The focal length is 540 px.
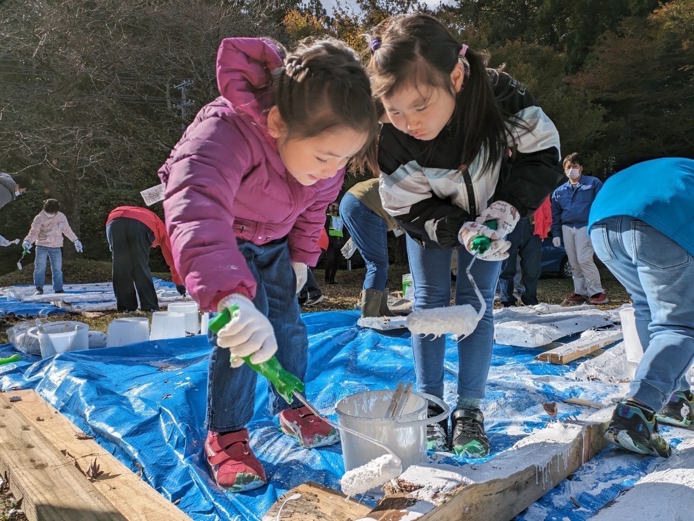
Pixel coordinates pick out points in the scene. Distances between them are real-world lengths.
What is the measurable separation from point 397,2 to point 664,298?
44.2 feet

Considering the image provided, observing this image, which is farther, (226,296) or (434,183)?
(434,183)

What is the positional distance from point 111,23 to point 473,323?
12394 millimetres

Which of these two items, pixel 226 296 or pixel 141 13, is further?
pixel 141 13

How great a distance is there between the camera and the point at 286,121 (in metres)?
1.55

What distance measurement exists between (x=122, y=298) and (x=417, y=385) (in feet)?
16.0

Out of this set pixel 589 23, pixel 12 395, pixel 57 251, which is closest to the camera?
pixel 12 395

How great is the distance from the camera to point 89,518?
1.47 m

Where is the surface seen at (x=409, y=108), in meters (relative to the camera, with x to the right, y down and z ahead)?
(0.20, -0.50, 1.75)

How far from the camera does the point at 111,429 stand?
7.18 ft

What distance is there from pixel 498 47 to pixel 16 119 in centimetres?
1117

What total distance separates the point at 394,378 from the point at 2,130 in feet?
38.9

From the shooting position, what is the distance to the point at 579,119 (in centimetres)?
1200

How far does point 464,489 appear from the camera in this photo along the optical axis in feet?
4.10

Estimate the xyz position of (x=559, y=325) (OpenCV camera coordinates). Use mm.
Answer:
(1621, 496, 4098)

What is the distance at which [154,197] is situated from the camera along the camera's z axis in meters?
3.90

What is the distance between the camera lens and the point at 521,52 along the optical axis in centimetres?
1246

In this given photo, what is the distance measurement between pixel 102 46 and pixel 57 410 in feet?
35.4

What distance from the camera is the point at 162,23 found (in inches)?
440

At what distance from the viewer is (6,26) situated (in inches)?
435

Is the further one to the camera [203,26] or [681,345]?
[203,26]

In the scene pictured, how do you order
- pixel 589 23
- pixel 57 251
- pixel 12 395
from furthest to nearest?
pixel 589 23 > pixel 57 251 > pixel 12 395

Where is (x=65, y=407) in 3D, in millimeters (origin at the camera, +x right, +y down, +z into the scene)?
(-1337, 697, 2553)
